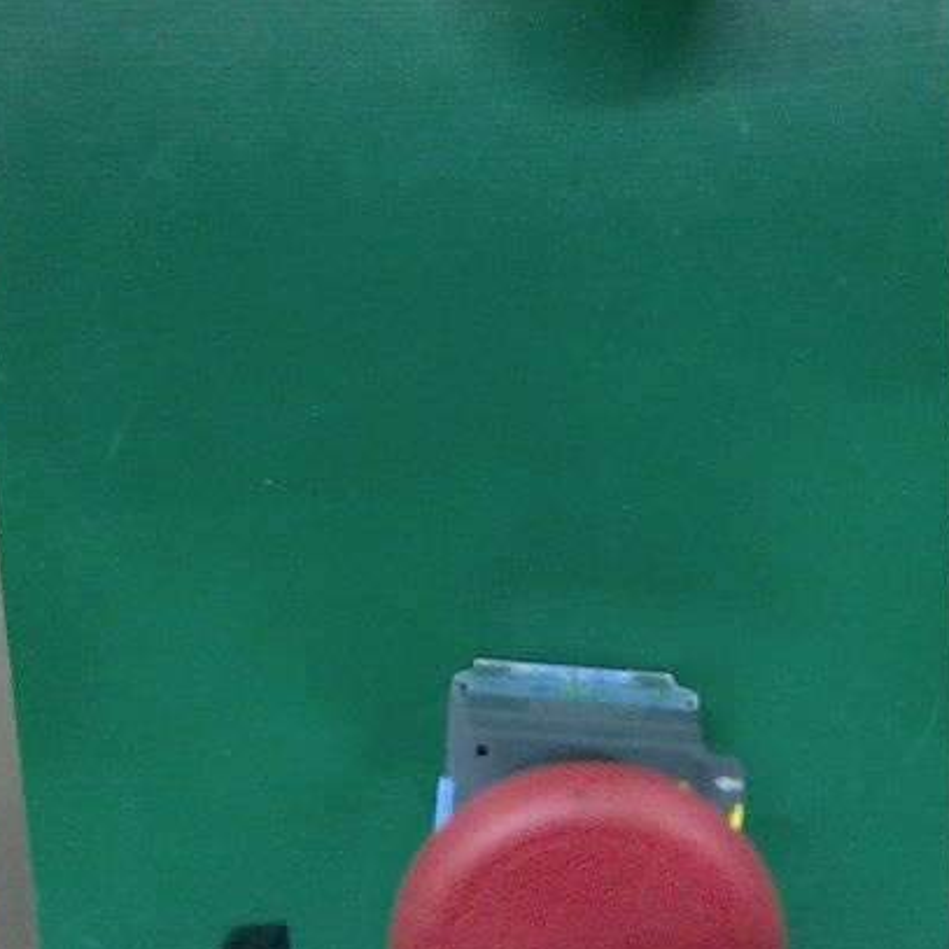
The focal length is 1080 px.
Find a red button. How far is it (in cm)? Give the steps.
Position in the image: (588, 947)
Opposite edges: (392, 937), (784, 937)
Size in pixels = 784 - 392 = 392 px
Actual size ~ 5.0 cm
Distance from the camera = focal length * actual size / size in pixels = 1080 * 5.0 / 392 = 13.8 cm
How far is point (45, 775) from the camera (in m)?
0.170
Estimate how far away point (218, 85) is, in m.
0.159
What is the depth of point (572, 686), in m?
0.169
